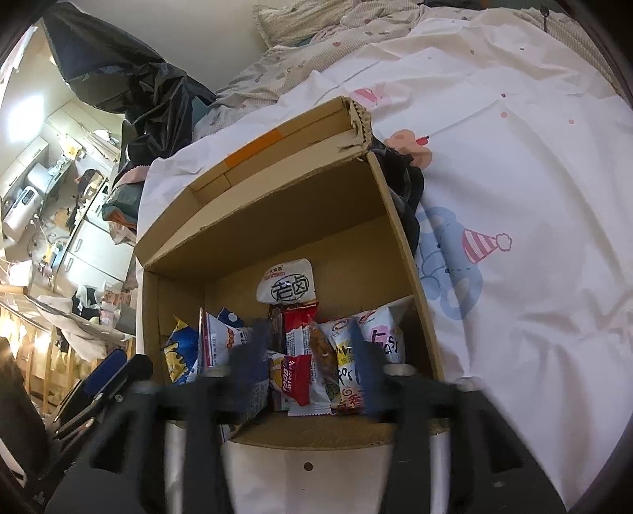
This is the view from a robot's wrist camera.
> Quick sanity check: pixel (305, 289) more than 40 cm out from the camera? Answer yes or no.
no
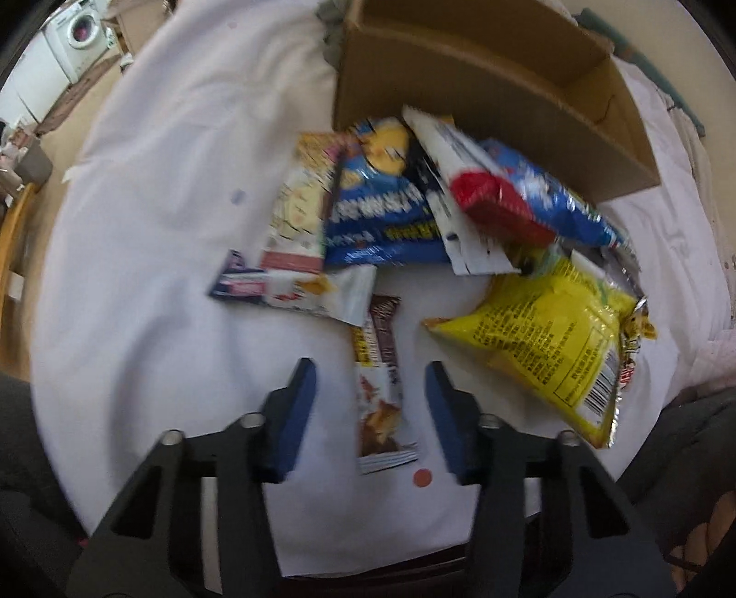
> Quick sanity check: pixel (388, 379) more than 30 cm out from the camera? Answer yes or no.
no
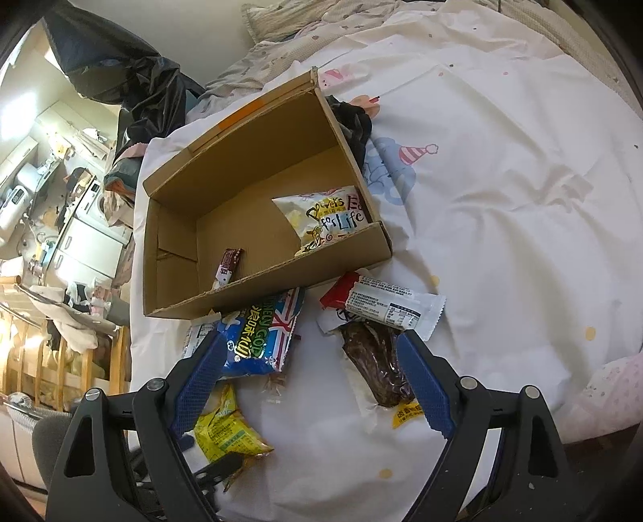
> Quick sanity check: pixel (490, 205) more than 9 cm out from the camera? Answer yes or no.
yes
